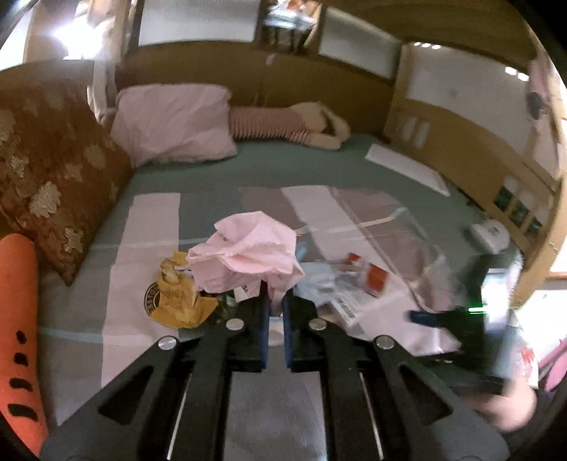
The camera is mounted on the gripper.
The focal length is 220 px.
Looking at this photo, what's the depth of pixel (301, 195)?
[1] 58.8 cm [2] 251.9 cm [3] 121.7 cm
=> [1] 58.8 cm
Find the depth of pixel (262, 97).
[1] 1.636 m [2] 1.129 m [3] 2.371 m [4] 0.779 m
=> [2] 1.129 m
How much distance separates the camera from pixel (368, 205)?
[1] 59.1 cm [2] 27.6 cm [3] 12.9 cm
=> [1] 59.1 cm
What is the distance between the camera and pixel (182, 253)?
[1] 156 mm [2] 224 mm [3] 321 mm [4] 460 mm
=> [3] 321 mm
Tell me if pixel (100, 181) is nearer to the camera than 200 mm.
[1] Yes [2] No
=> [2] No
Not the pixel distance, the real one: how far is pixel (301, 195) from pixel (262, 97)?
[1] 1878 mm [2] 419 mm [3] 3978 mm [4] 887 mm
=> [4] 887 mm
